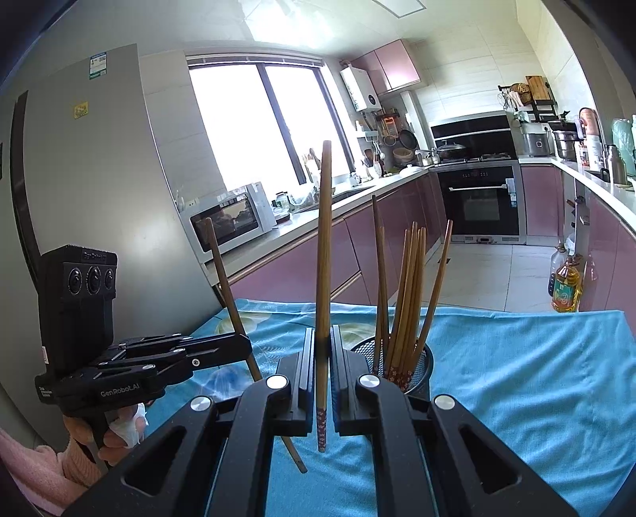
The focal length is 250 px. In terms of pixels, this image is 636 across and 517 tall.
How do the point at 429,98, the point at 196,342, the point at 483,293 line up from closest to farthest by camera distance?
the point at 196,342 < the point at 483,293 < the point at 429,98

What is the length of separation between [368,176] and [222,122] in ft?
4.739

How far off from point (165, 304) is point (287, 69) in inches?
89.69

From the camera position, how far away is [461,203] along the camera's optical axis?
6.339 ft

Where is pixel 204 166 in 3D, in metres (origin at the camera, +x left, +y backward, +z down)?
(0.673, -1.222, -0.643)

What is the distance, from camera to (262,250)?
0.927 m

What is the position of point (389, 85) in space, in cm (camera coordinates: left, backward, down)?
(-75.0, -194.8, -203.8)

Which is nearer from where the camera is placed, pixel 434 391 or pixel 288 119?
pixel 434 391

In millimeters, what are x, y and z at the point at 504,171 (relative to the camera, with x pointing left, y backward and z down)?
(-1555, -1475, -878)

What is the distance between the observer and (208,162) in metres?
1.239

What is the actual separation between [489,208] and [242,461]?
2.401 m

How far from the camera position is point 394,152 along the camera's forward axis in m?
2.413

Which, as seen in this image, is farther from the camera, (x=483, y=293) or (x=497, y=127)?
(x=497, y=127)

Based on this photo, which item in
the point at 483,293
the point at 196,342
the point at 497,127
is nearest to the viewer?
the point at 196,342

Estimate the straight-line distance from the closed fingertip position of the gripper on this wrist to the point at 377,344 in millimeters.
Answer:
125

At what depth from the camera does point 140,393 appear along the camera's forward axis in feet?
0.310

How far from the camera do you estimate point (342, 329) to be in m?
0.424

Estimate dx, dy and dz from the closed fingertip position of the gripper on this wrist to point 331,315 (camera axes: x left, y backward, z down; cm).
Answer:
(-2.3, -33.7, 4.0)

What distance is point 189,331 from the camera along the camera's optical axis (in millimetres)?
635

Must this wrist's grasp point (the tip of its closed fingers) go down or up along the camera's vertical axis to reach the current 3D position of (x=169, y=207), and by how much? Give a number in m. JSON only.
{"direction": "up", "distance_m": 0.233}

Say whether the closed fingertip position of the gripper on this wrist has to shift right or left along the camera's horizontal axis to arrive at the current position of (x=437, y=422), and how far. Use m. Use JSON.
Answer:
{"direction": "right", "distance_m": 0.034}

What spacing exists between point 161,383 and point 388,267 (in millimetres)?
1561

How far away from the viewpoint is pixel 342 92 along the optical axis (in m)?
1.954

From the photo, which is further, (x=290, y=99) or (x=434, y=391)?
(x=290, y=99)

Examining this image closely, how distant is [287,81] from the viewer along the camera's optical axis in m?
1.685

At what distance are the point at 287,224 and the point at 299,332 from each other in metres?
0.864

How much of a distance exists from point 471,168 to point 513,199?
46.8 centimetres
